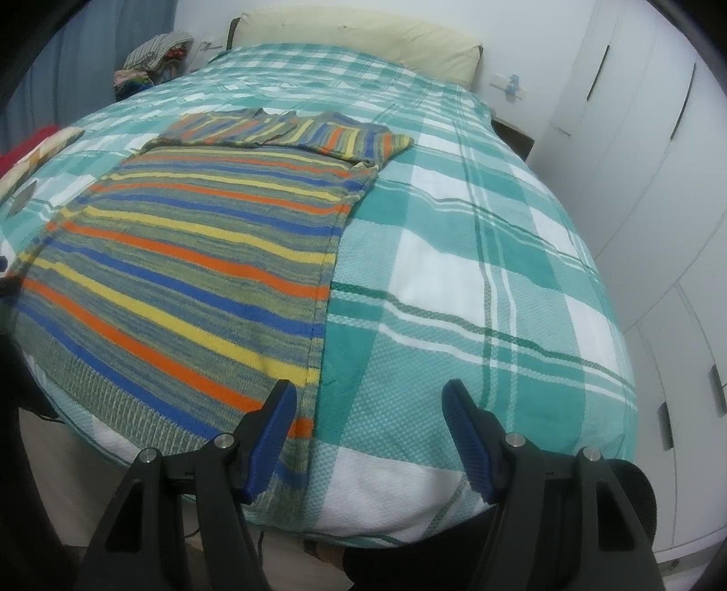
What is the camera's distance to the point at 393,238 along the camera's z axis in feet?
0.724

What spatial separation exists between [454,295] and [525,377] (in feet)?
0.261

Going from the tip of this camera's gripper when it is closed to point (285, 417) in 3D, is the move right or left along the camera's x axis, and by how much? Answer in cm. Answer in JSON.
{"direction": "left", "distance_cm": 3.3}

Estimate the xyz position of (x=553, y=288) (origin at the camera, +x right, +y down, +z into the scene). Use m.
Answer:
(0.186, -0.024, 0.231)

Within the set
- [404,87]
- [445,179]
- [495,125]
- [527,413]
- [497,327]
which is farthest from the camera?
[495,125]

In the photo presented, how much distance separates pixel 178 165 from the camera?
0.243 meters

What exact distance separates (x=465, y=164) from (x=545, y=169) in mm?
1606

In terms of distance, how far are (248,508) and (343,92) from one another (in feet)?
3.236

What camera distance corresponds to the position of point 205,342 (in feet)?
0.471

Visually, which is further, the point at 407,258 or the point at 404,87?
the point at 404,87

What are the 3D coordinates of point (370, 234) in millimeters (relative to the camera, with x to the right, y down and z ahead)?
(3, -62, 218)

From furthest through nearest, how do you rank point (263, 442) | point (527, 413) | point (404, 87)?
point (404, 87) > point (527, 413) > point (263, 442)

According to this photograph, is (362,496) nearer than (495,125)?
Yes

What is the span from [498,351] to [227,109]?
0.636m

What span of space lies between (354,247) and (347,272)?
0.085 feet

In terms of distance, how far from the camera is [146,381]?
123 millimetres

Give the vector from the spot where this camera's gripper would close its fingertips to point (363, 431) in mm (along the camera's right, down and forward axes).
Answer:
(-3, 29, 14)

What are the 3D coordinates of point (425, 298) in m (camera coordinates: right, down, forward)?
(0.040, -0.009, 0.190)

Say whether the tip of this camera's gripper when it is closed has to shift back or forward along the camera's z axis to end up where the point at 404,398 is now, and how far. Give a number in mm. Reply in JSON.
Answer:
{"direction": "forward", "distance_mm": 24}

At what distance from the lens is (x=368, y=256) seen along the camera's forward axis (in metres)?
0.202

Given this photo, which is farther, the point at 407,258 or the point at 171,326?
the point at 407,258

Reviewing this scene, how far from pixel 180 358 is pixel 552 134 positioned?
7.175ft

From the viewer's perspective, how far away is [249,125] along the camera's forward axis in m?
0.343

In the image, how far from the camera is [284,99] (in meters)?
0.483

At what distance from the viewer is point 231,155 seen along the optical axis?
0.273m

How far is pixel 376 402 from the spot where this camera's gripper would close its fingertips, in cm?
2.6

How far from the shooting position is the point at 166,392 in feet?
0.412
